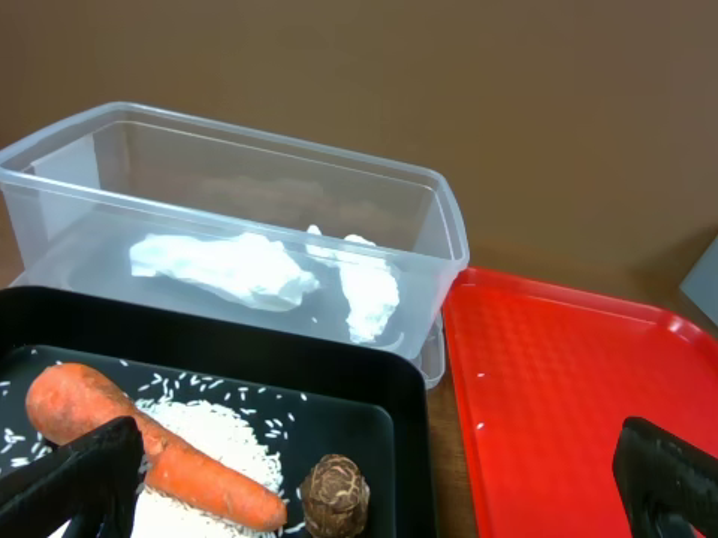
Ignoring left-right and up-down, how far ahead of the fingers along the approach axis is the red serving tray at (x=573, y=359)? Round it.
0.29 m
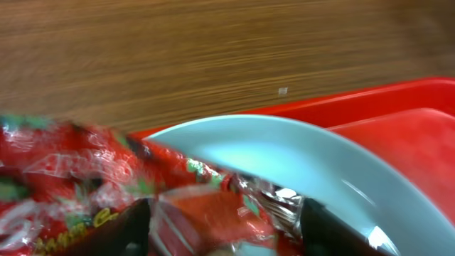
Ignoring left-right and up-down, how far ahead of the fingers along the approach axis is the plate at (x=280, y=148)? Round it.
0.03 m
